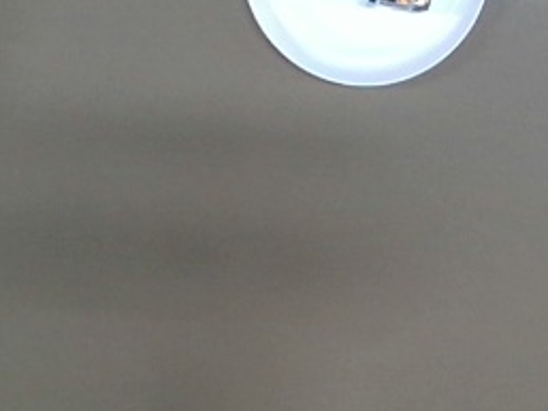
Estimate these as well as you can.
What's the camera's distance to the spot at <41, 248>?
Options: 0.702 meters | 0.320 meters | 0.146 meters | 0.066 meters
0.702 meters

How far from the spot at <20, 162> is the spot at <233, 311>?
Options: 0.113 meters | 0.210 meters
0.210 meters

How far is the spot at <41, 248> away from the spot at <282, 277>?
Options: 0.199 meters | 0.340 meters
0.199 meters

